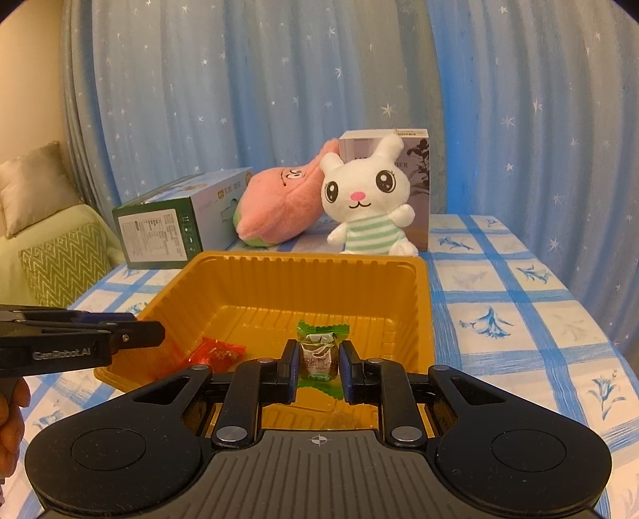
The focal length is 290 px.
How far off is the point at (x=79, y=410) from whoever took this picture?
roughly 22.7 cm
Can you measure the point at (x=492, y=132) to the point at (x=79, y=410)?
roughly 83.3 cm
How much farther away does the point at (x=419, y=117) sit than the point at (x=258, y=284)?
roughly 17.0 cm
distance camera the point at (x=563, y=266)
roughly 52.7 cm
Tell me how far it is between the point at (x=162, y=109) and the point at (x=200, y=40).
roughly 30.1 cm
Estimate the true distance between the point at (x=419, y=117) and the point at (x=563, y=266).
roughly 47.6 cm
